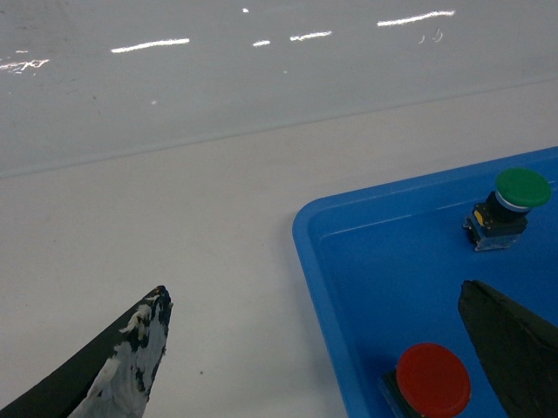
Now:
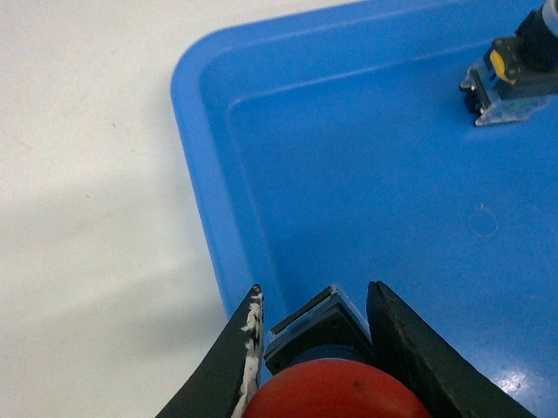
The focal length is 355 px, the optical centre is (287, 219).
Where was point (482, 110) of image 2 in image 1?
[477, 242]
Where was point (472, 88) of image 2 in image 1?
[470, 228]
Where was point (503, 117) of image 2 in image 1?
[492, 246]
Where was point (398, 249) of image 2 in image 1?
[428, 323]
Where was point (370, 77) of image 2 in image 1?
[408, 220]
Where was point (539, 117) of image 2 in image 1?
[518, 245]
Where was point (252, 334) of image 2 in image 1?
on the gripper
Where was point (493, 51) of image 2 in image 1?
[475, 210]
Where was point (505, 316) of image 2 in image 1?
hidden
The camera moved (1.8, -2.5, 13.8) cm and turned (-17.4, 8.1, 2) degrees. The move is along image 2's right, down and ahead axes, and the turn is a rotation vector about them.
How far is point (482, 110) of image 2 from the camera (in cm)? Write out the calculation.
Same point in image 1: (477, 242)
Lens distortion: small
Without the rotation = (477, 242) rotated by (17.4, -8.1, -2) degrees = (420, 129)
Parallax in x = 420 − 482 = -62 px
Pixels from centre = 420 − 287 = 133 px
Depth = (focal length × move right − pixels from centre × move ahead) ÷ parallax = (355 × 1.8 − 133 × 13.8) ÷ (-62) = (639 − 1835.4) ÷ (-62) = -1196.4 ÷ (-62) = 19.3 cm
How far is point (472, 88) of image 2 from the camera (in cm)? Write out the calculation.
Same point in image 1: (470, 228)
Lens distortion: small
Without the rotation = (470, 228) rotated by (17.4, -8.1, -2) degrees = (414, 115)
Parallax in x = 414 − 472 = -58 px
Pixels from centre = 414 − 287 = 127 px
Depth = (focal length × move right − pixels from centre × move ahead) ÷ parallax = (355 × 1.8 − 127 × 13.8) ÷ (-58) = (639 − 1752.6) ÷ (-58) = -1113.6 ÷ (-58) = 19.2 cm
